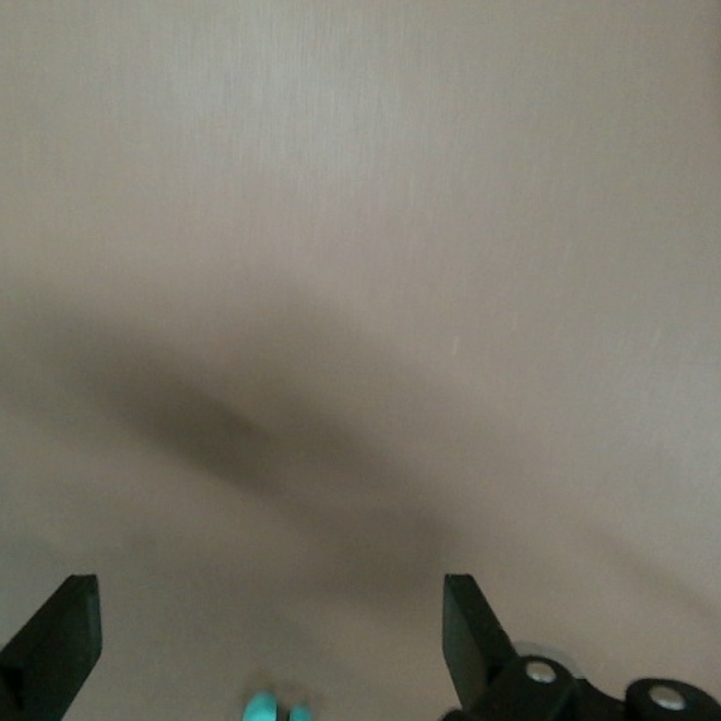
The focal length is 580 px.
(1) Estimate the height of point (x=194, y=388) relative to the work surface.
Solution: About 0 mm.
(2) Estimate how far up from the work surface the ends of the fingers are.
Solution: About 36 mm.
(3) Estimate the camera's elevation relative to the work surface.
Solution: About 182 mm.
